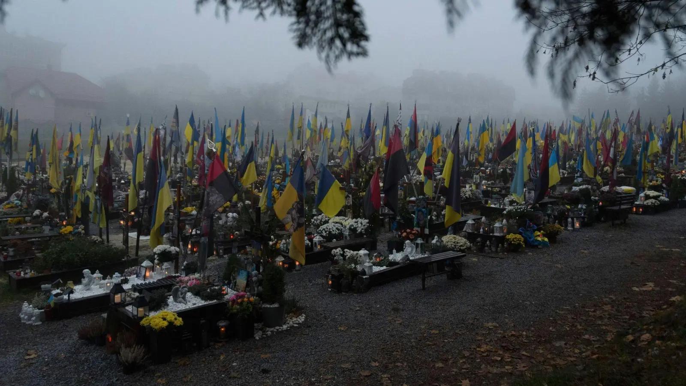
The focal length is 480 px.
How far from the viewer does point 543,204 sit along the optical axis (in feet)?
70.8

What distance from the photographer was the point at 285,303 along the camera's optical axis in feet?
30.2

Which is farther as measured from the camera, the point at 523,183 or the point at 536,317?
the point at 523,183

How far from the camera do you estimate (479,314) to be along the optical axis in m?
9.45

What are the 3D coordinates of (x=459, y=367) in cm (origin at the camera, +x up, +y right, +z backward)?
(-255, 170, -700)

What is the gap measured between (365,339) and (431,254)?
575 centimetres

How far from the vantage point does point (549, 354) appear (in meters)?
7.27

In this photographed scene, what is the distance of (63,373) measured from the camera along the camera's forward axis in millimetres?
7289

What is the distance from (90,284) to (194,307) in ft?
12.0

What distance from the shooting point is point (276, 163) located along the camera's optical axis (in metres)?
46.0

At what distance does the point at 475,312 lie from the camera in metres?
9.58

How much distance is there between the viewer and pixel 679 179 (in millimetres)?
25875

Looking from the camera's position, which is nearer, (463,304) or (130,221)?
(463,304)

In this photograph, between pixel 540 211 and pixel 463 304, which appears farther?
pixel 540 211

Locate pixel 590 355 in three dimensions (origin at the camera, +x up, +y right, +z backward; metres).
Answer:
(-2.37, 3.59, -6.97)

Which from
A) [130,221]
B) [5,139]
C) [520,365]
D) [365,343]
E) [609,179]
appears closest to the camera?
[520,365]

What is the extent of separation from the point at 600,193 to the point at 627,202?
3015 mm

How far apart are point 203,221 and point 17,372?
3.86 m

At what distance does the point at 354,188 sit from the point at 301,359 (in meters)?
11.7

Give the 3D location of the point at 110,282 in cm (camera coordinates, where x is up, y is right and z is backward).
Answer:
(-203, -529, -1091)

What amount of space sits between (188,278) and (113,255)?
404cm

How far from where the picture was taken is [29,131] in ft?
239

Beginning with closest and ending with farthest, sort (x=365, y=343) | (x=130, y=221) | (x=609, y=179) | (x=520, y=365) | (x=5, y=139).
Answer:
(x=520, y=365)
(x=365, y=343)
(x=130, y=221)
(x=609, y=179)
(x=5, y=139)
